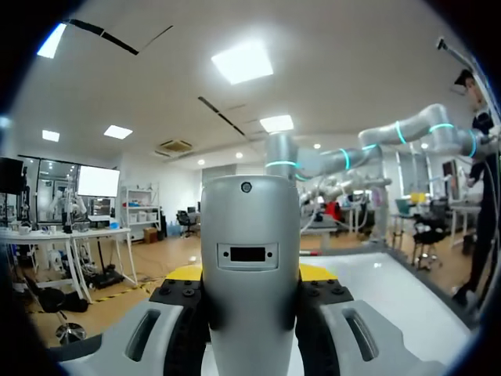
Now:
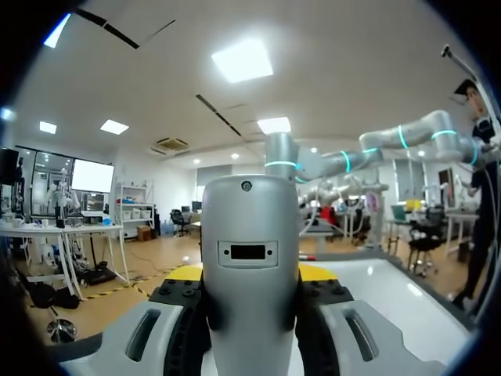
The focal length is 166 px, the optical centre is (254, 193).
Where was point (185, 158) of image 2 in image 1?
[190, 159]
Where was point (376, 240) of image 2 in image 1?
[381, 235]
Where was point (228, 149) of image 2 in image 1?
[232, 148]
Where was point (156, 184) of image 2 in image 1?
[162, 186]
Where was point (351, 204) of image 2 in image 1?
[355, 199]
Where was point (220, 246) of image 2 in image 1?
moved
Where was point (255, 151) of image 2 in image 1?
[259, 150]
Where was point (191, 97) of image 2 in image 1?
[193, 99]
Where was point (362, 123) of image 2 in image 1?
[363, 118]
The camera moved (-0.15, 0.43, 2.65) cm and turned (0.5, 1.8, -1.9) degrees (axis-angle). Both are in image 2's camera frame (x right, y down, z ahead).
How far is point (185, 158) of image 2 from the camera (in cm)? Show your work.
In image 1: (190, 159)
Lens distortion: too large to triangulate
Estimated depth ~ 480.2 cm
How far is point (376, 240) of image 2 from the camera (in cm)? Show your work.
In image 1: (381, 235)
Lens distortion: too large to triangulate
Estimated depth ~ 172.0 cm
